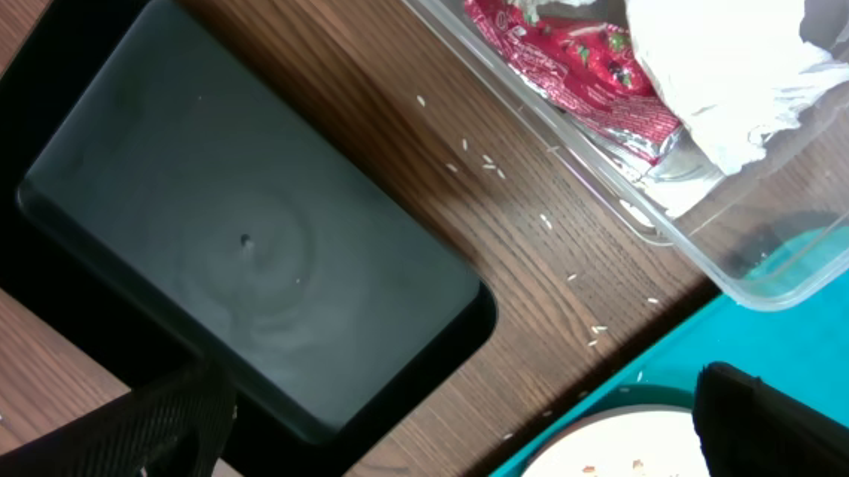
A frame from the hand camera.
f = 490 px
Q: Would you agree or disagree that, from the camera's view, the red wrapper at (569, 54) is not on the gripper's right?
A: disagree
Q: Should a person facing the camera turn right to look at the black tray at (93, 297)?
A: yes
